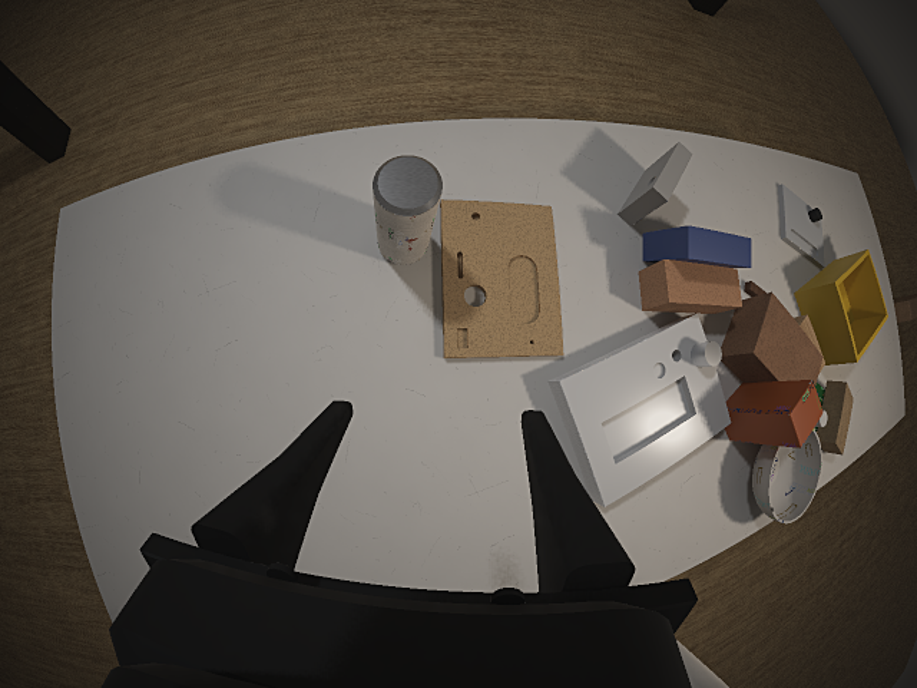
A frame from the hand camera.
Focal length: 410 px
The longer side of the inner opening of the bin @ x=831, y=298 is 18 centimetres.
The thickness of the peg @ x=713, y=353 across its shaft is 3 centimetres.
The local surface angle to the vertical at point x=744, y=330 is 0°.
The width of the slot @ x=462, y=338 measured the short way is 1 centimetre.
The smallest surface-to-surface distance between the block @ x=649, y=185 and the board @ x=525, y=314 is 9 centimetres.
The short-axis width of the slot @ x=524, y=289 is 3 centimetres.
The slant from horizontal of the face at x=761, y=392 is 90°.
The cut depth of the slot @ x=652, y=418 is 1 centimetre.
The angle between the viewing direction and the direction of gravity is 11°.
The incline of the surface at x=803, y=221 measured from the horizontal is 2°.
